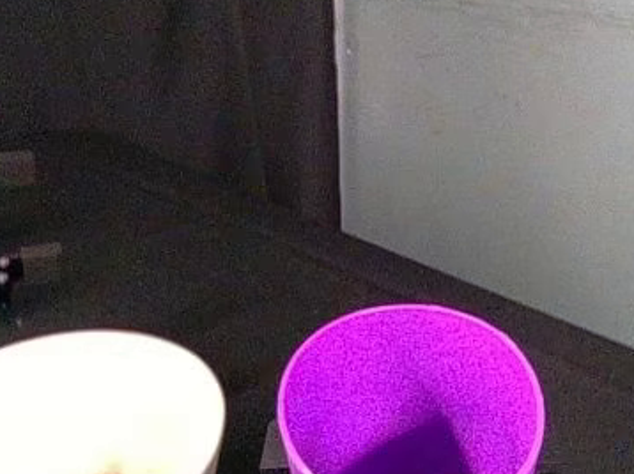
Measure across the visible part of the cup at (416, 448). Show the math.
True size ≈ 5.0 cm
Endpoints: (282, 457), (544, 441)
Apparent size = sqrt((544 - 282)^2 + (457 - 441)^2) = 262 px
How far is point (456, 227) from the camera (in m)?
0.89
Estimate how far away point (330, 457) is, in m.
0.16
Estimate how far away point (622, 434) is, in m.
0.37
